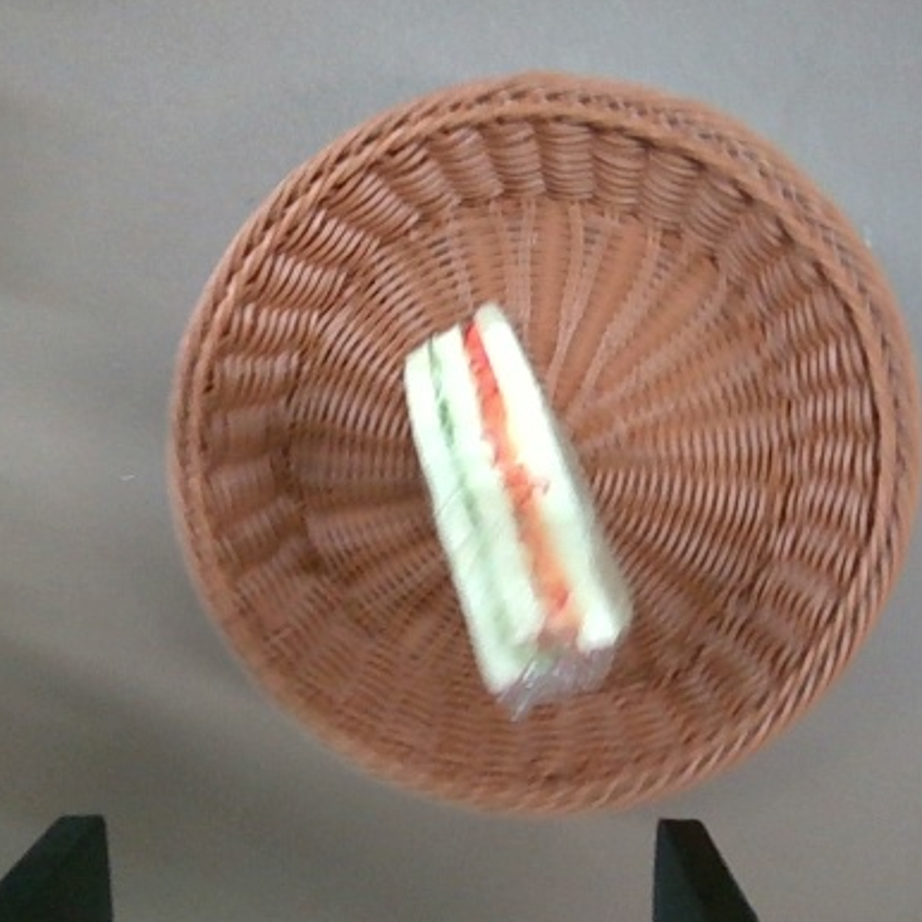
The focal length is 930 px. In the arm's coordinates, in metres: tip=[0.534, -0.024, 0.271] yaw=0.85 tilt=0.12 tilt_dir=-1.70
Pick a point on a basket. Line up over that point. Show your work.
Basket: pixel (739, 285)
Going straight down, the gripper lands at: (467, 580)
Gap right in the picture ≈ 0.103 m
Gap up in the picture ≈ 0.099 m
Picture right, in the arm's axes = (cos(yaw), sin(yaw)) = (cos(0.85), sin(0.85)) = (0.660, 0.751)
Picture up, in the arm's axes = (-sin(yaw), cos(yaw)) = (-0.751, 0.660)
Move = gap right × picture right + gap up × picture up = 0.103 × (0.660, 0.751) + 0.099 × (-0.751, 0.660) = (-0.006, 0.143) m
Goal = tip + move = (0.534, -0.024) + (-0.006, 0.143) = (0.528, 0.119) m
Distance to move = √((-0.006)² + 0.143²) = 0.143 m
Lined up before the move (within 0.02 m)? 0.143 ≥ 0.02, so no
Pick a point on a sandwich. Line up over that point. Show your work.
Sandwich: pixel (509, 509)
Going straight down, the gripper lands at: (467, 580)
Gap right in the picture ≈ 0.013 m
Gap up in the picture ≈ 0.022 m
Picture right, in the arm's axes = (cos(yaw), sin(yaw)) = (cos(0.85), sin(0.85)) = (0.660, 0.751)
Picture up, in the arm's axes = (-sin(yaw), cos(yaw)) = (-0.751, 0.660)
Move = gap right × picture right + gap up × picture up = 0.013 × (0.660, 0.751) + 0.022 × (-0.751, 0.660) = (-0.008, 0.024) m
Goal = tip + move = (0.534, -0.024) + (-0.008, 0.024) = (0.526, 0.000) m
Distance to move = √((-0.008)² + 0.024²) = 0.025 m
Lined up before the move (within 0.02 m)? 0.025 ≥ 0.02, so no
